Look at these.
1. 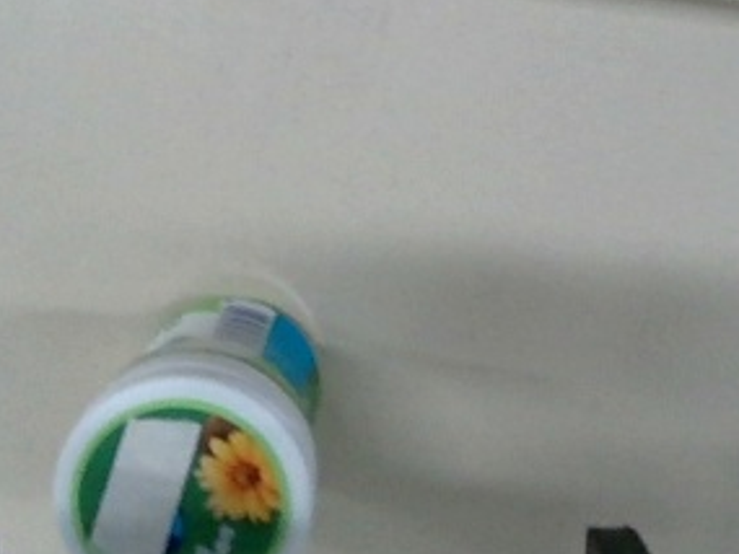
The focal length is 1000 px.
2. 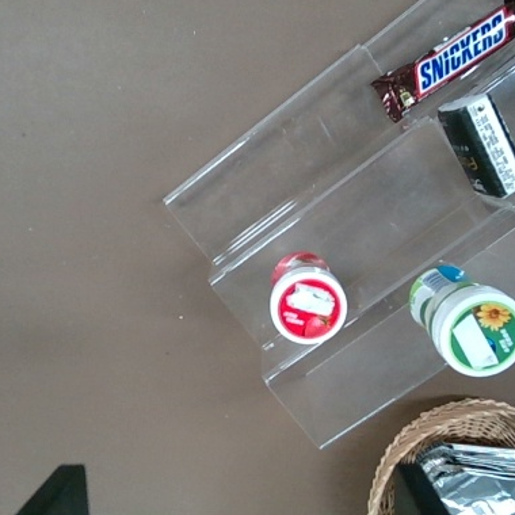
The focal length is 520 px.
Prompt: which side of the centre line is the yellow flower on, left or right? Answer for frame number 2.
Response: Right.

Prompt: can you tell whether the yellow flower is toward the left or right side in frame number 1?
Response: Left.

